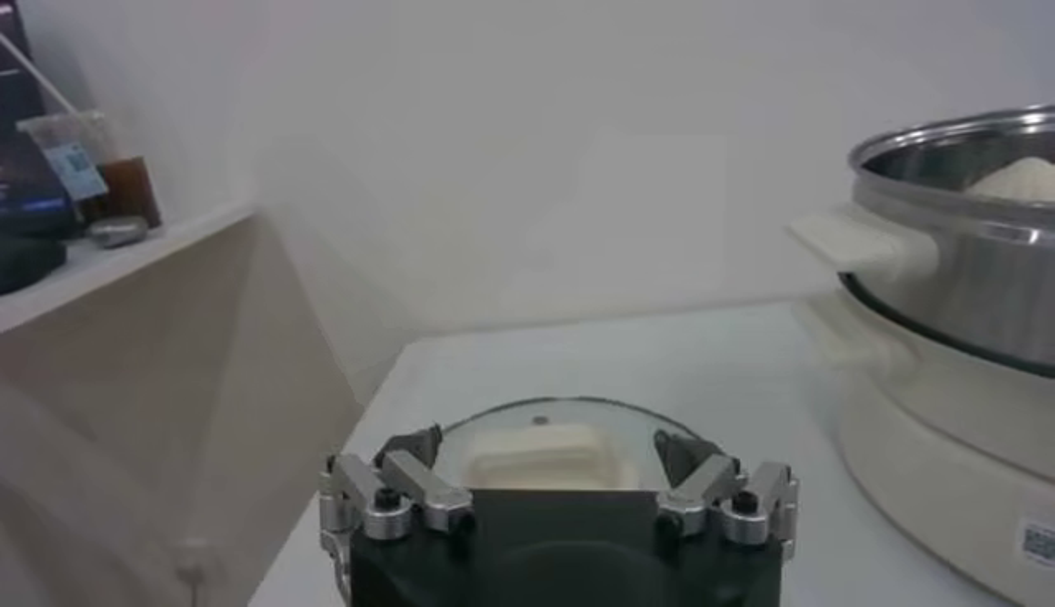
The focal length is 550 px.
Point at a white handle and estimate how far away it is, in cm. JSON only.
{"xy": [859, 243], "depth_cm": 27.3}
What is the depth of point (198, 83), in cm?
63.0
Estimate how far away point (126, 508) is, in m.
0.91
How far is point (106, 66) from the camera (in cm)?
63.5
